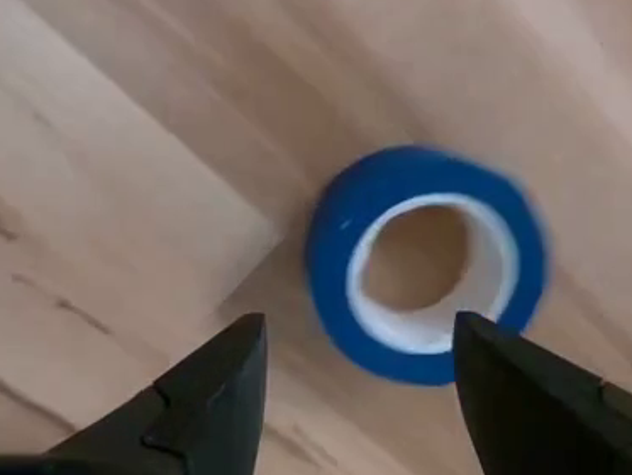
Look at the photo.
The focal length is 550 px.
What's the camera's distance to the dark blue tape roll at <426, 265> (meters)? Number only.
0.166
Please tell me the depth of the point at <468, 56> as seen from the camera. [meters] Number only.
0.151
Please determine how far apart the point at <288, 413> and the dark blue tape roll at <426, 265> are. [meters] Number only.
0.064
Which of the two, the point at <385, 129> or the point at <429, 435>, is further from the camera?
point at <429, 435>
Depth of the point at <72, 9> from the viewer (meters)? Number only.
0.137
